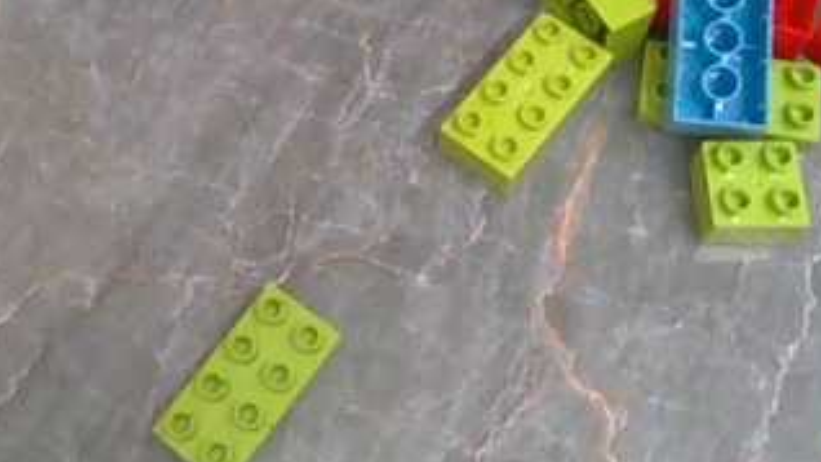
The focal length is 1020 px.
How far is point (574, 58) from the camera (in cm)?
37.1
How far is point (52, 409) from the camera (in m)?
0.353
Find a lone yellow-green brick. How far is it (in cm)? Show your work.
Location: (246, 383)
Endpoints: (210, 357), (283, 414)
Size in pixels = √((283 − 210)² + (414 − 357)²) = 93 px
Physical size ≈ 3.1 cm
Distance = focal length × physical size ÷ size in pixels = 1020 × 3.1 ÷ 93 = 34.0 cm
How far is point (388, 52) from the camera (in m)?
0.405
